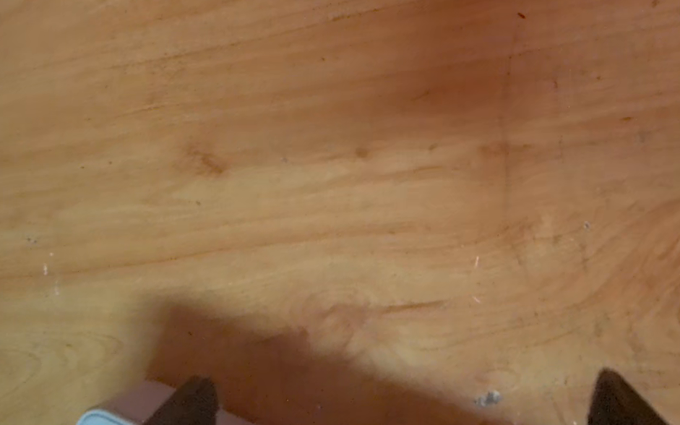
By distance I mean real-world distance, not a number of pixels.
**Compute the norm of the vector from pixel column 303, row 140 to pixel column 238, row 1.**
approximately 5.8 cm

**Depth reading at pixel column 26, row 408?**
approximately 20.6 cm

**Is the distance from the camera to pixel column 637, row 397 smaller than the distance from the camera to pixel column 239, row 139?**
yep

**Pixel column 457, row 9 — depth?**
approximately 15.9 cm

**quick q: pixel column 303, row 140 under 30 cm from the cam?**
yep

**Please report the distance between the lens and pixel column 360, row 361.**
approximately 17.0 cm

**depth from camera for pixel column 238, row 1**
approximately 18.2 cm

**Distance from pixel column 239, row 139 to pixel column 26, row 408?**
approximately 11.8 cm

